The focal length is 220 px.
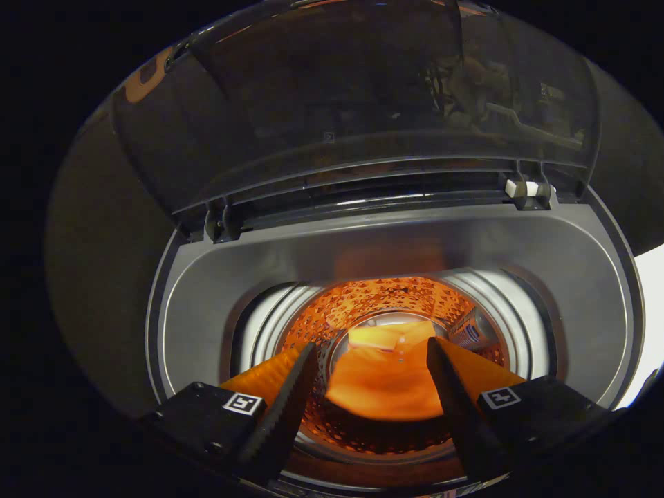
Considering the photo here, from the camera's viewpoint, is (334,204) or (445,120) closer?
(445,120)

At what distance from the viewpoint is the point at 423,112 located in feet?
0.420

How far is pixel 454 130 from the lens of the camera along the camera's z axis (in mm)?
132

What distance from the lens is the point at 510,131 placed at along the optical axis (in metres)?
0.114

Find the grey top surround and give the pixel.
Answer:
(198, 290)

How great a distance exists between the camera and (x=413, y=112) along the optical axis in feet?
0.427

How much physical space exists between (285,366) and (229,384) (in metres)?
0.040

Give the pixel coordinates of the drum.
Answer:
(378, 304)

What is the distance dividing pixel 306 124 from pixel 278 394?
0.203 metres

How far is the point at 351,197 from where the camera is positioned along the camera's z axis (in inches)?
7.69

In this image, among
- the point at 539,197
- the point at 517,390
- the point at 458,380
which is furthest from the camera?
the point at 539,197

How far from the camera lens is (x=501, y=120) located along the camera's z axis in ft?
0.362

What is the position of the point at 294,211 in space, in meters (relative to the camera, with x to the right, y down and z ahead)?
(-0.037, -0.041, 0.211)

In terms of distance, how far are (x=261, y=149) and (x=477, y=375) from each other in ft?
0.783

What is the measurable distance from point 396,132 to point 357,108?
0.038 m

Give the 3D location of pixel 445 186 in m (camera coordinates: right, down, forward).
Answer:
(0.099, -0.066, 0.173)

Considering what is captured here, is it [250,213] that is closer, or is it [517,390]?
[517,390]

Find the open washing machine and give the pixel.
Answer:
[399,242]

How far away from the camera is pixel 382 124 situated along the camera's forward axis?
0.143 meters

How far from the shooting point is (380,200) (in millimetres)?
188
